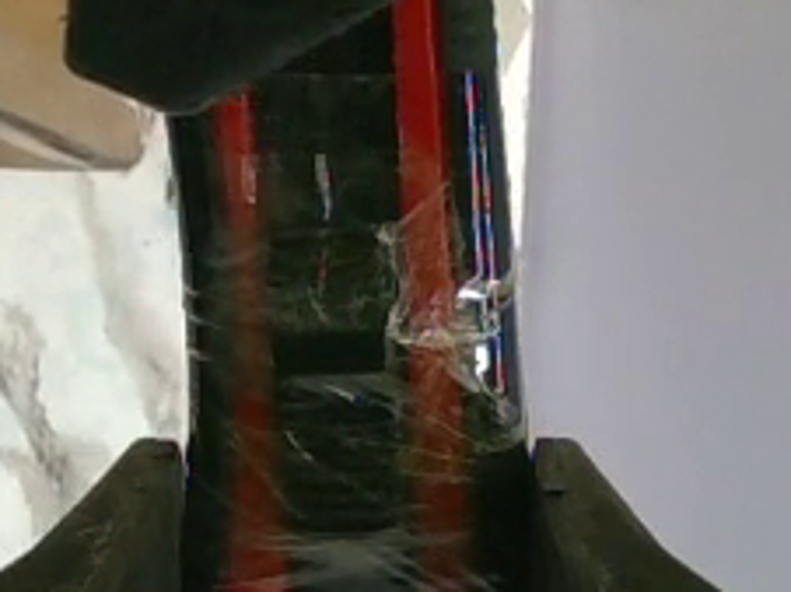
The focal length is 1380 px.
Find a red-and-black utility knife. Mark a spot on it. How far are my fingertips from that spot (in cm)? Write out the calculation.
Where the fingertips would meet: pixel (362, 469), depth ~ 14.9 cm
Red-and-black utility knife: pixel (344, 190), depth ~ 12.7 cm
Ahead = object depth - fingertip depth = 12.7 - 14.9 = -2.2 cm
Right of the fingertips ~ -0.1 cm
Down from the fingertips ~ -2.9 cm
Straight-line distance = sqrt(ahead**2 + right**2 + down**2) = sqrt((-2.2)**2 + (-0.1)**2 + (-2.9)**2) = 3.6 cm
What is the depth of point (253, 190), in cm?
12.8
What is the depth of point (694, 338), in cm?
68.5
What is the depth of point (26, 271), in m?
0.464
